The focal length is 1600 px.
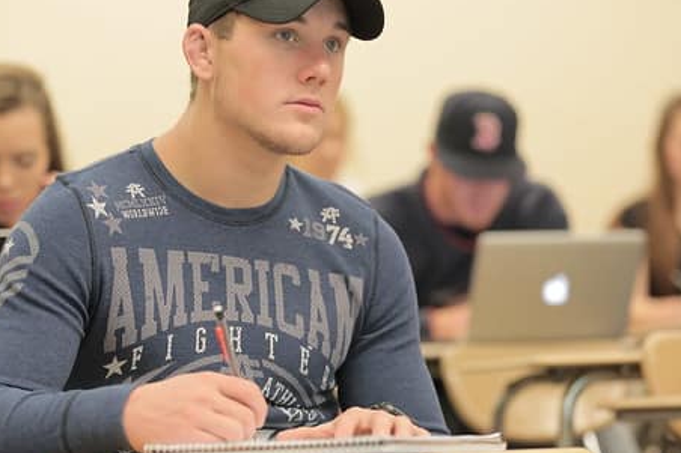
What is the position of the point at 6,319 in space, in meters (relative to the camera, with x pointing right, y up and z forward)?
(-0.37, -0.10, 1.75)

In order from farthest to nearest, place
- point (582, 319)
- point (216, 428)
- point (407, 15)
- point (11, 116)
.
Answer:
point (407, 15) → point (582, 319) → point (11, 116) → point (216, 428)

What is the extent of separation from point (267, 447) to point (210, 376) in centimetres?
14

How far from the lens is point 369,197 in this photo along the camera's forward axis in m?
4.92

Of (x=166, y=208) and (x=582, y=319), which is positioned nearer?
(x=166, y=208)

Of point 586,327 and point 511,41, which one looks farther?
point 511,41

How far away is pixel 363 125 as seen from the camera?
5.76 meters

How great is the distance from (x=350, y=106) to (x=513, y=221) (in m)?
1.07

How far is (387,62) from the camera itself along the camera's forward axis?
18.8ft

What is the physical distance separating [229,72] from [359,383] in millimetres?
424

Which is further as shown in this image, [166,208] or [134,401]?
[166,208]

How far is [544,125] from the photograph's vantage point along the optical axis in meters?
5.99

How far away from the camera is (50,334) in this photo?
1.76m

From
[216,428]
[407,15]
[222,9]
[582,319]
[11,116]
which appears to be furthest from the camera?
[407,15]

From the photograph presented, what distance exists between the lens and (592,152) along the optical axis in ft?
19.8

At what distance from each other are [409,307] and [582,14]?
4.10 metres

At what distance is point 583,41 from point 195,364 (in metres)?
4.37

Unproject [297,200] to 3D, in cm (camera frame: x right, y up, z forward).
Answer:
(-5, 3, 203)

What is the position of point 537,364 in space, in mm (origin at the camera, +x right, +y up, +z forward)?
(405, -286, 3299)

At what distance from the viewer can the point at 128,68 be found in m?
3.27

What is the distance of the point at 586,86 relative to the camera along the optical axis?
602 cm

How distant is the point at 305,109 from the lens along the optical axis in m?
1.89
